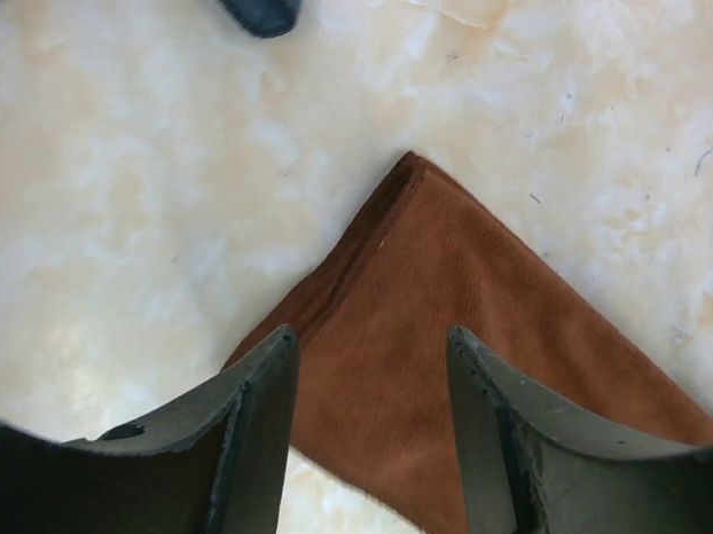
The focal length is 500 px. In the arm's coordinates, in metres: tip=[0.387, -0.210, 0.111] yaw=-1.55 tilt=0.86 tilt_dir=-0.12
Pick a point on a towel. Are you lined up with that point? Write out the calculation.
Towel: at (425, 269)
Going straight down, the gripper lands at: (342, 311)
Error right in the image ≈ 0.041 m
Error up in the image ≈ 0.020 m
Image right, in the arm's axes = (cos(yaw), sin(yaw)) = (cos(-1.55), sin(-1.55)) = (0.021, -1.000)
Image up, in the arm's axes = (-sin(yaw), cos(yaw)) = (1.000, 0.021)
Move = error right × image right + error up × image up = 0.041 × (0.021, -1.000) + 0.020 × (1.000, 0.021) = (0.021, -0.041) m
New position = tip + move = (0.387, -0.210) + (0.021, -0.041) = (0.408, -0.251) m
Distance to move = √(0.021² + (-0.041)²) = 0.046 m
Lined up (within 0.02 m)? 0.046 ≥ 0.02, so no
